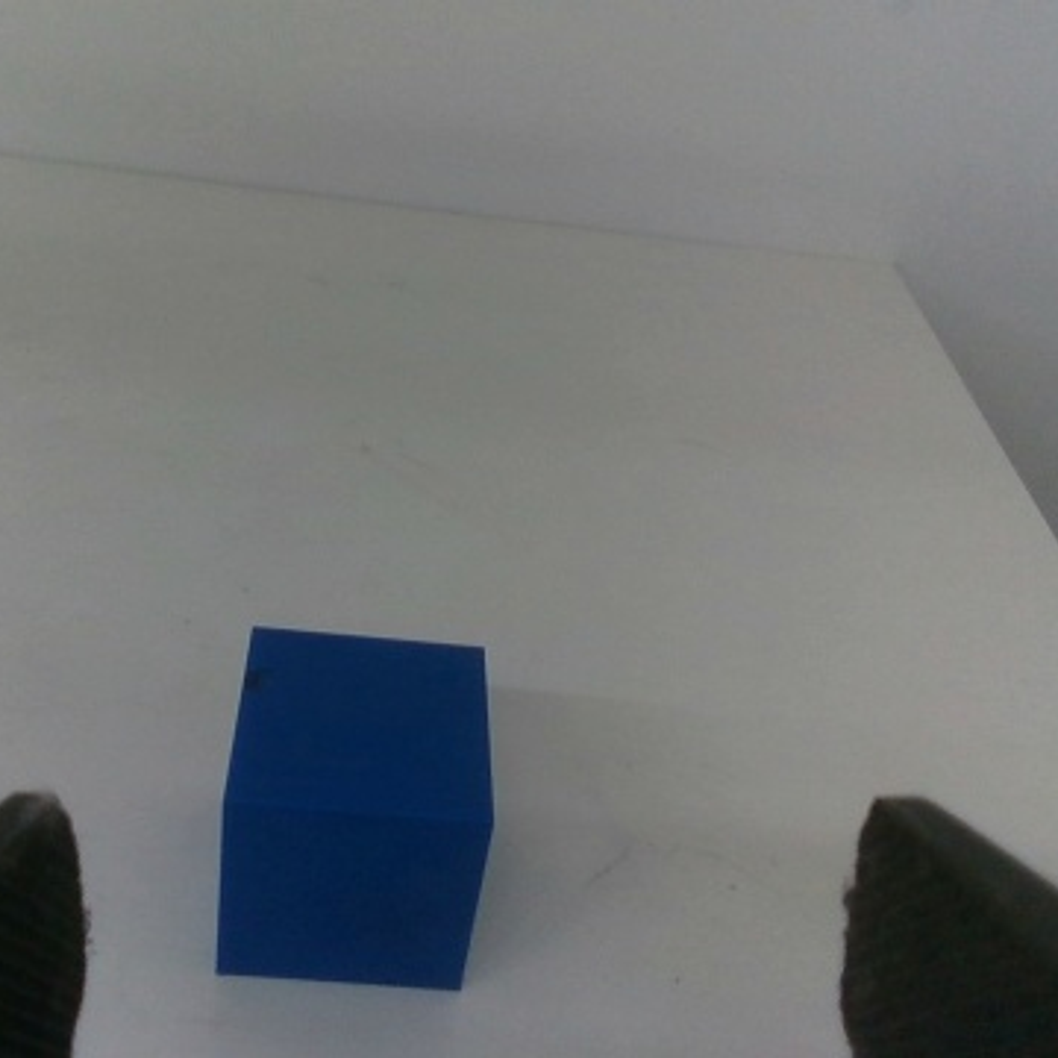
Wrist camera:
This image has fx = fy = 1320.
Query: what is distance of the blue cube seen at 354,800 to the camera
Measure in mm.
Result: It's roughly 240 mm from the lens.
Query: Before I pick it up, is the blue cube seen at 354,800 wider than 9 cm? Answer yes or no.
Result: no
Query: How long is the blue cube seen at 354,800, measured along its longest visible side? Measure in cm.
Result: I'd put the blue cube seen at 354,800 at 6.9 cm.
